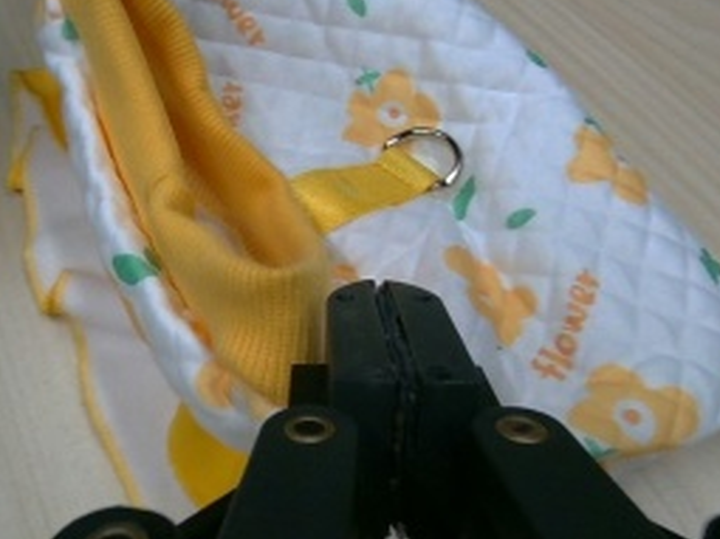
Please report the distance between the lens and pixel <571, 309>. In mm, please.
Approximately 164 mm.
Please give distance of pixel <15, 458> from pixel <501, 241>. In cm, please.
Approximately 15.0 cm.
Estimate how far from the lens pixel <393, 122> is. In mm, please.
Approximately 193 mm.
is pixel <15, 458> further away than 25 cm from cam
No.
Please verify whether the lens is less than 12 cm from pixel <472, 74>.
No.
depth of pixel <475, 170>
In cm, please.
Approximately 18.3 cm.
